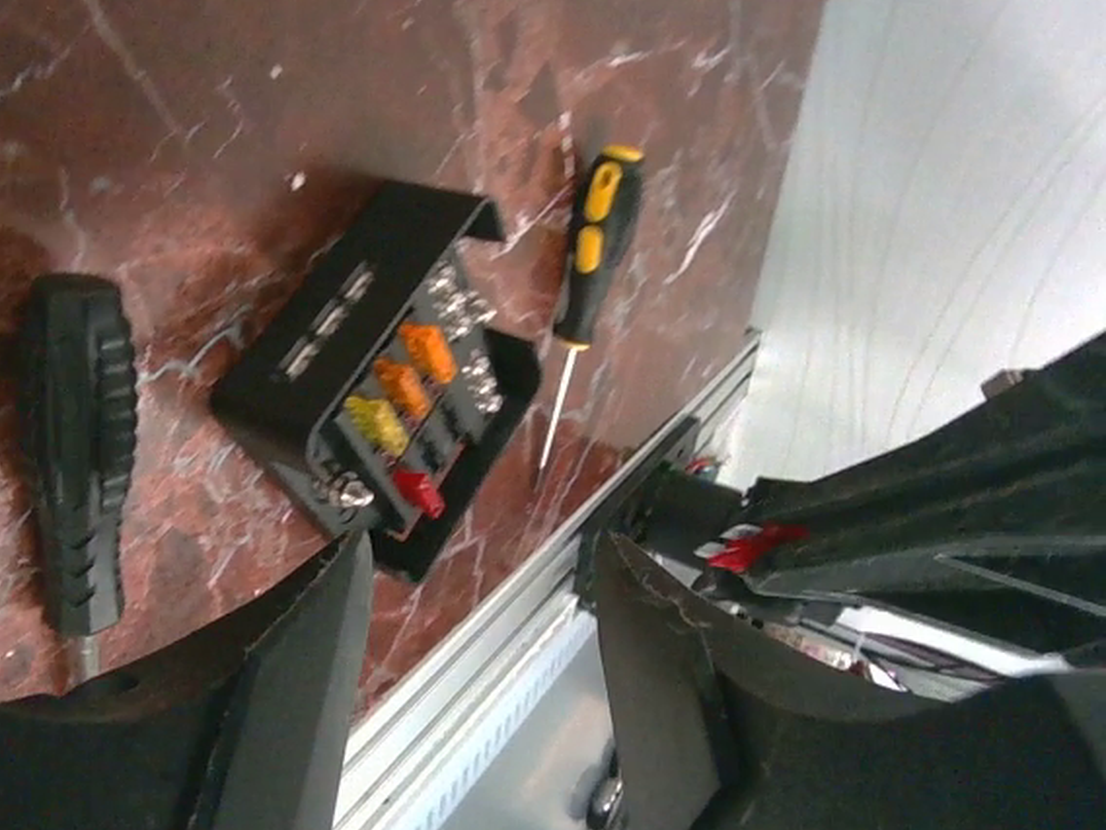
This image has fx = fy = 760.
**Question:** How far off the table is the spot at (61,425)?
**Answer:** It's 1.6 cm up.

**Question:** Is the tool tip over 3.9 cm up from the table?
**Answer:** yes

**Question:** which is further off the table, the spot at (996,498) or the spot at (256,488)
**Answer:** It's the spot at (996,498).

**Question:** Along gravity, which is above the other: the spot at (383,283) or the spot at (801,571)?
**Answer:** The spot at (801,571) is higher.

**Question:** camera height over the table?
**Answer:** It's 14.0 cm up.

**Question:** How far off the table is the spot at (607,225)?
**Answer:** It's 1.8 cm up.

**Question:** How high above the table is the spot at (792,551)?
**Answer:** Its height is 13.0 cm.

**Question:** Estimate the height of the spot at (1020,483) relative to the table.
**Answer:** Its height is 16.3 cm.

